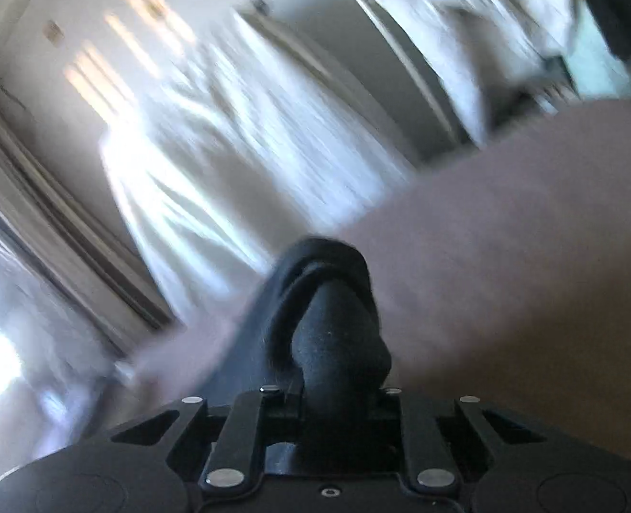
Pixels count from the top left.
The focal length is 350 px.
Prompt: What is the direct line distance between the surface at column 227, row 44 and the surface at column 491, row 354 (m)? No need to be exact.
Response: The 3D distance between the surface at column 227, row 44 and the surface at column 491, row 354 comes to 0.90 m.

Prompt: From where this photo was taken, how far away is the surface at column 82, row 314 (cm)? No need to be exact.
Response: The surface at column 82, row 314 sits 116 cm from the camera.

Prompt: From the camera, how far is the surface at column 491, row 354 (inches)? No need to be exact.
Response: The distance between the lens and the surface at column 491, row 354 is 11 in.

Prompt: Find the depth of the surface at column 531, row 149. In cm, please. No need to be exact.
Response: The surface at column 531, row 149 lies at roughly 47 cm from the camera.

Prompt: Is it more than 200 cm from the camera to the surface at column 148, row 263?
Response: no

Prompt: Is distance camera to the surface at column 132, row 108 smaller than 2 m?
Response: yes

